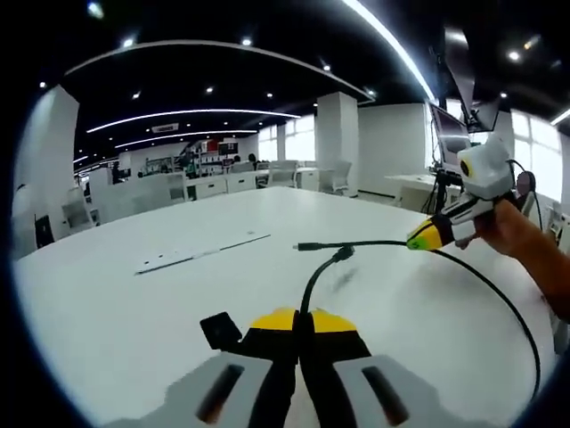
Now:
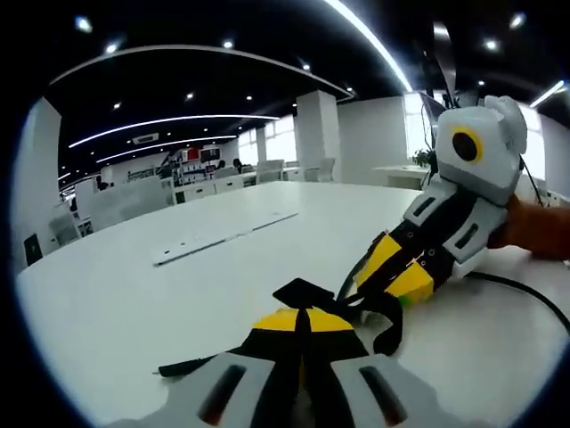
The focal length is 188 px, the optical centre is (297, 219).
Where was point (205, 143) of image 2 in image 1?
[225, 135]
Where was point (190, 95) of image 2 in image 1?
[209, 89]
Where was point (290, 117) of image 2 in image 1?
[311, 116]
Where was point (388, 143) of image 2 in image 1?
[407, 150]
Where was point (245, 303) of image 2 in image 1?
[179, 323]
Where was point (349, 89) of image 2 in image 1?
[370, 93]
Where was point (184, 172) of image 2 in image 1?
[202, 163]
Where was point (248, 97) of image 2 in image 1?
[269, 94]
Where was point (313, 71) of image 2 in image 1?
[333, 73]
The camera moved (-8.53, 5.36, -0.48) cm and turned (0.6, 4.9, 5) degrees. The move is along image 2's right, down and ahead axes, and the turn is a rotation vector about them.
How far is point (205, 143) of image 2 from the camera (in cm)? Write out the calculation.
In image 1: (225, 135)
Lens distortion: too large to triangulate
Depth: about 529.1 cm
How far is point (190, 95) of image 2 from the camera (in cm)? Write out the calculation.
In image 1: (209, 89)
Lens distortion: too large to triangulate
Depth: about 279.6 cm
